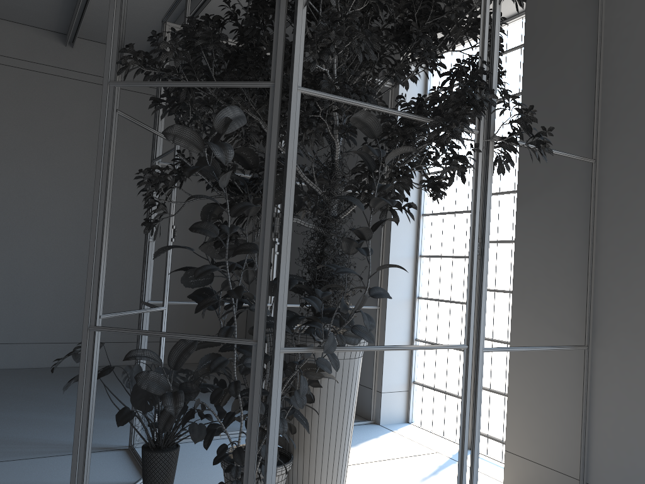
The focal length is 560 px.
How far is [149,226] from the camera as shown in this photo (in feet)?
10.2

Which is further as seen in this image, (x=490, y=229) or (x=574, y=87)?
(x=490, y=229)

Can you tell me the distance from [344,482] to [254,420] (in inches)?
55.6

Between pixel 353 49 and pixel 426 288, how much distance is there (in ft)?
10.7

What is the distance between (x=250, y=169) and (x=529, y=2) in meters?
2.37

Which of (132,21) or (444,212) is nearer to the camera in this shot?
(444,212)

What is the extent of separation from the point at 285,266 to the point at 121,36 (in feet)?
5.41

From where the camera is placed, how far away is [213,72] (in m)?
2.99

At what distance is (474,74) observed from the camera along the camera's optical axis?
2.87m

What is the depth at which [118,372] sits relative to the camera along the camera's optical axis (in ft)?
23.4

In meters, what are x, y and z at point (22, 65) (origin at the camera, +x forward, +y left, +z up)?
(7.05, 3.78, 2.23)

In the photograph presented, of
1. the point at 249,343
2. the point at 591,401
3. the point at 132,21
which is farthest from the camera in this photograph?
the point at 132,21

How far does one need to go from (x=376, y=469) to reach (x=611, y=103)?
300 centimetres

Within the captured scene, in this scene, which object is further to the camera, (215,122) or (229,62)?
(229,62)

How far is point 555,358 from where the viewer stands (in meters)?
3.58

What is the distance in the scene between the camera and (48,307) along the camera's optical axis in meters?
7.17

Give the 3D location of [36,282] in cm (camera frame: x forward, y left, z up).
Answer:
(710, 364, -52)

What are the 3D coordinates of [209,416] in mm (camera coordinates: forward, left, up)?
(3395, 687, -1062)

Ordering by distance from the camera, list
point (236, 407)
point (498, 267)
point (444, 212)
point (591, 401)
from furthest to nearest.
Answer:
1. point (444, 212)
2. point (498, 267)
3. point (591, 401)
4. point (236, 407)

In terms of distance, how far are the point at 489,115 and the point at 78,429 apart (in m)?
2.52

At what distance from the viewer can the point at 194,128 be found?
9.35ft

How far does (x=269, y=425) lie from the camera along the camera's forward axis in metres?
2.31

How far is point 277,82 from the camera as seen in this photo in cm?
237
